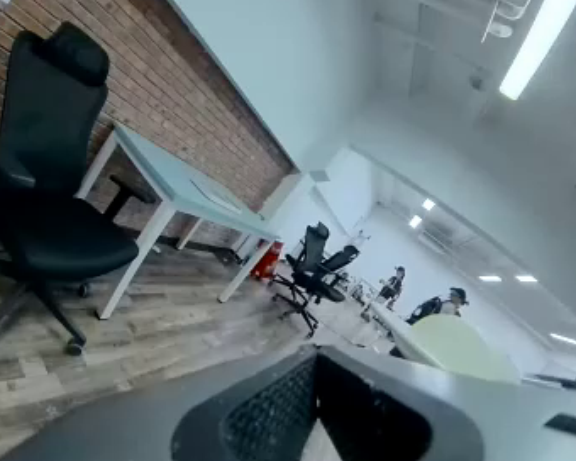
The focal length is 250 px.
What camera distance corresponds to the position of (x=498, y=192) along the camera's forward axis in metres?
2.452

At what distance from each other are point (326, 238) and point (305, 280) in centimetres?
63.1

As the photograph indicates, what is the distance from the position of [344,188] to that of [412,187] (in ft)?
6.272

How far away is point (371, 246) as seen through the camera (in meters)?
6.123

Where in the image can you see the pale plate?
[463, 346]

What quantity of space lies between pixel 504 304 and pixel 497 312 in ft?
0.898

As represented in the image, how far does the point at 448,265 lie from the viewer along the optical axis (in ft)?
18.032

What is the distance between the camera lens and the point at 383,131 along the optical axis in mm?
3068

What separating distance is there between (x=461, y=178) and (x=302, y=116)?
2047 millimetres

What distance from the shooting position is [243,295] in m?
2.644

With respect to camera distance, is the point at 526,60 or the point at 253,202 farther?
the point at 253,202

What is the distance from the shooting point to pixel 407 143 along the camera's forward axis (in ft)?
9.646

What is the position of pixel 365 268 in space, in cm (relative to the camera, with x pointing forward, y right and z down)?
(606.4, 188.0, 95.4)

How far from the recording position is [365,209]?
622.4cm

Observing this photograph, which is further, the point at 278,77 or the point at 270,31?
the point at 278,77

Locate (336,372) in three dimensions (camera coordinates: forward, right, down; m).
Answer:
(0.093, 0.018, 0.056)

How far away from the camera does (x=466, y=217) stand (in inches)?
101.47

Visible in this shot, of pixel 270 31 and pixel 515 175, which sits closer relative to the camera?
pixel 270 31
